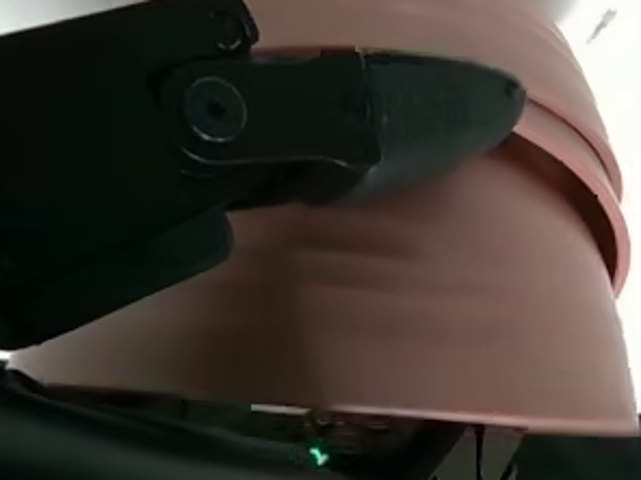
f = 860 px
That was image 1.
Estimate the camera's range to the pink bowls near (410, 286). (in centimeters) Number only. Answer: 11.7
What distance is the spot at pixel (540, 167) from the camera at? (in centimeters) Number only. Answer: 14.1
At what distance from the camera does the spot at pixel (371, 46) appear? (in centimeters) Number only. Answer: 12.8
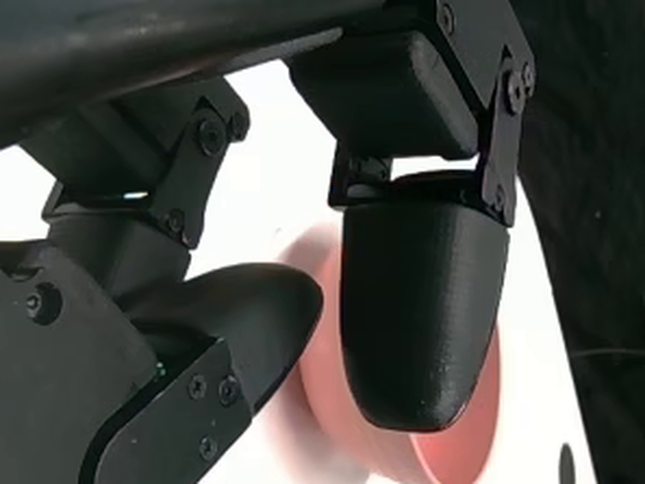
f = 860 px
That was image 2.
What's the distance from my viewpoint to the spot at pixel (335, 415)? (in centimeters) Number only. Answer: 33.1
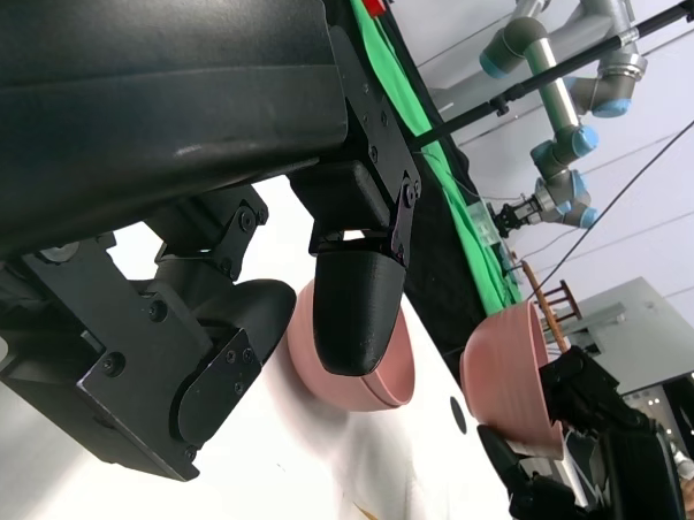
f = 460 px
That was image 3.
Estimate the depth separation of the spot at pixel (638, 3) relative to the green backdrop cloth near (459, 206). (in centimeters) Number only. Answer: 75.9
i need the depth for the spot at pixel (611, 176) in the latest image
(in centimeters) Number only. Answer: 213.2
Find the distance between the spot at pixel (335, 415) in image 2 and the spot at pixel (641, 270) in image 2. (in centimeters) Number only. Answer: 79.7
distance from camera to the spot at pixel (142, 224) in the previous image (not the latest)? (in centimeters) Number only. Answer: 13.0
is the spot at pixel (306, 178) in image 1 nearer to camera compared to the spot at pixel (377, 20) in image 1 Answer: yes
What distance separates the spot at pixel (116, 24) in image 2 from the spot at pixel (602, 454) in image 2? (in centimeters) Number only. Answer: 122.4
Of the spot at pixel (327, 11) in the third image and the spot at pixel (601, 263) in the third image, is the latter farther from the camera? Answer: yes
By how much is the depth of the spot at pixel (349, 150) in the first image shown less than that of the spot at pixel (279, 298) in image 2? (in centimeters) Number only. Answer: 2.8
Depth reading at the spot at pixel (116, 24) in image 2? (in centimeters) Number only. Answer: 6.7
